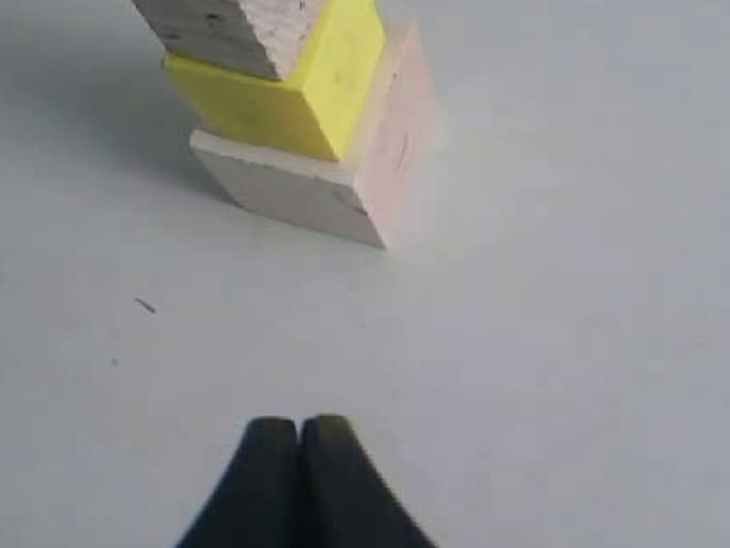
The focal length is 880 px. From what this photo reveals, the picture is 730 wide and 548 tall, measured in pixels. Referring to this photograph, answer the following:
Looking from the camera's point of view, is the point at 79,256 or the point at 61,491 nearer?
the point at 61,491

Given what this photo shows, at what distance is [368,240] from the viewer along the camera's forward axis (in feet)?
1.376

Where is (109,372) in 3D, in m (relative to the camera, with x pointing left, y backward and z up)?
(0.129, -0.439, -0.050)

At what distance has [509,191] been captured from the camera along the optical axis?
426mm

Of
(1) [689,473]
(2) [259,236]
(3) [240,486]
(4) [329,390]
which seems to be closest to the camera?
(3) [240,486]

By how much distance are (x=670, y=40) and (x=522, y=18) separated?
0.071 metres

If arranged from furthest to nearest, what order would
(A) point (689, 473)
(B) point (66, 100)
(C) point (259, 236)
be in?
(B) point (66, 100), (C) point (259, 236), (A) point (689, 473)

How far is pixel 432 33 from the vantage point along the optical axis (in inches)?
18.13

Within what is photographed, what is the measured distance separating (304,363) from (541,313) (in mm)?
112

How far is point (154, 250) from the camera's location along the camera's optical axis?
17.88 inches

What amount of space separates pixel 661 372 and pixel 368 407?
4.96 inches

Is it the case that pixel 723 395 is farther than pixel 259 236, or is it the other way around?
pixel 259 236

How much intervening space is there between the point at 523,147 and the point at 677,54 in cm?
8.3

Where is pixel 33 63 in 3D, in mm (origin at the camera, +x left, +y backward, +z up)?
(198, -509, 126)

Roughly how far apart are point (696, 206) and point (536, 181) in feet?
0.228

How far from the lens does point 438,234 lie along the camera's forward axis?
1.398ft

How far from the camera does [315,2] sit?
30.2cm

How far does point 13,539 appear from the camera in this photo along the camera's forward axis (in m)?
0.423

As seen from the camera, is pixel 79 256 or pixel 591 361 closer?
pixel 591 361

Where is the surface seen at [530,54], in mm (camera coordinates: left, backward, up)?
(-82, -445, 110)

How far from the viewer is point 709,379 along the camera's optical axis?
0.384m

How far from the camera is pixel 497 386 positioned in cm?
40.0

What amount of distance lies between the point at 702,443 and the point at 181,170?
28.0cm
